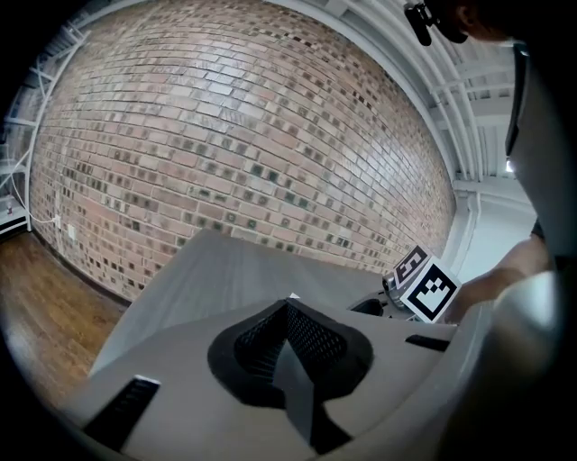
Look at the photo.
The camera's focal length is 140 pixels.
viewer distance to pixel column 373, row 220 (inches)	33.7
viewer distance to pixel column 353, row 290 (inches)	18.2
viewer distance to pixel column 340, row 233 (inches)	31.2
viewer distance to pixel column 255, row 159 (inches)	21.9
viewer distance to pixel column 248, row 300 (inches)	9.4
viewer distance to pixel column 306, row 150 (inches)	24.0
pixel column 353, row 290 / pixel column 306, row 150 distance (inches)	25.8
pixel column 194, row 188 z-depth (inches)	20.1
